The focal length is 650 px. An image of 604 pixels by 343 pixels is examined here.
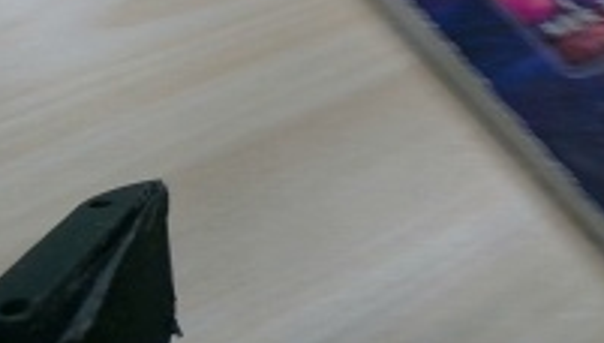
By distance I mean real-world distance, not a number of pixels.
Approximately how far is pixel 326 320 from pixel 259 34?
8.1 centimetres

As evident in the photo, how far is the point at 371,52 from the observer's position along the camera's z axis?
0.17 m

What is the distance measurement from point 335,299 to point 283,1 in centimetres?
8.9

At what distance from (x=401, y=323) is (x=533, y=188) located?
47 mm

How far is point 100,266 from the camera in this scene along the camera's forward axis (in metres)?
0.08

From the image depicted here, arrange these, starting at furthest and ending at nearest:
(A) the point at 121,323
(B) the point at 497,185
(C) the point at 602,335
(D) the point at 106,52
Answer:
1. (D) the point at 106,52
2. (B) the point at 497,185
3. (C) the point at 602,335
4. (A) the point at 121,323

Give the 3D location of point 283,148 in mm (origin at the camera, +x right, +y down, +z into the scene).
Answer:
(-4, -5, 156)

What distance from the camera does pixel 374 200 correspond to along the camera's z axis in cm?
14.8

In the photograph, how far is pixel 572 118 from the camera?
152mm

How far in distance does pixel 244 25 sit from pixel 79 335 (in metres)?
0.12

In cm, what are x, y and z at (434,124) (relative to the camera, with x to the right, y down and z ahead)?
(3.3, -1.2, 16.0)

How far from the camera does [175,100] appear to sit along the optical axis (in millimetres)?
164

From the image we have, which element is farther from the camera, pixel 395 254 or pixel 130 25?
pixel 130 25

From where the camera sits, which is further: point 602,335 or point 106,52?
point 106,52

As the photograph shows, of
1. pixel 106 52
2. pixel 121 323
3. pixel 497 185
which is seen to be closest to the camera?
pixel 121 323

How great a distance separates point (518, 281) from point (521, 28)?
0.07m

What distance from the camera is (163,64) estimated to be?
0.559ft

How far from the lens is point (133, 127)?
0.525 ft

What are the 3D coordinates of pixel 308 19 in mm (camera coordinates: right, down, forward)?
(2, -42, 180)

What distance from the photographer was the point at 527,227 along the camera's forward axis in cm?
14.4

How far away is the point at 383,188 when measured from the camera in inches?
5.90

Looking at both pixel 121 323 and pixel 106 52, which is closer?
pixel 121 323

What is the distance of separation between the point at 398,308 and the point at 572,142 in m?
0.06
